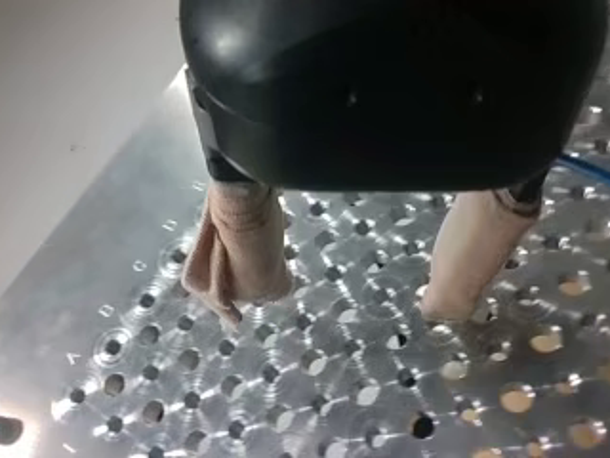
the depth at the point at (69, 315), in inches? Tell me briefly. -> The range from the camera to the point at (69, 315) is 8.9 inches.
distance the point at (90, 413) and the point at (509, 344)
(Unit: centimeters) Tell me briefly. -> The distance from the point at (90, 413) to the point at (509, 344) is 14.3 centimeters.
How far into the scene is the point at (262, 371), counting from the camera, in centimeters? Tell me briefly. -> Seen from the camera, the point at (262, 371) lies at a depth of 19.3 centimeters.
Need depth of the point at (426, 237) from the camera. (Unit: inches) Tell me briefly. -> From the viewpoint of this photo, the point at (426, 237) is 7.8 inches away.
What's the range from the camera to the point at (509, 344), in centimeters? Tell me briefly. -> The distance between the lens and the point at (509, 344) is 17.3 centimeters.
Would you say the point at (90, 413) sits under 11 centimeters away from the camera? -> no
